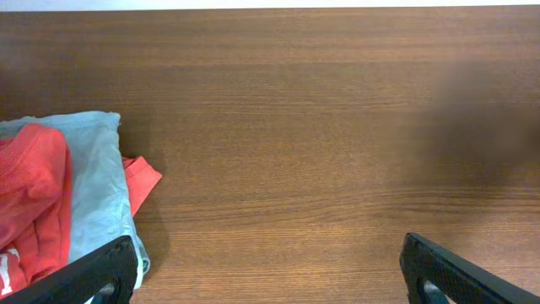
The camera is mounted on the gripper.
To line up with the red shirt at (29, 203), the gripper must shift left.
Relative to the camera, the red shirt at (29, 203) sits at a depth of twenty-seven centimetres.
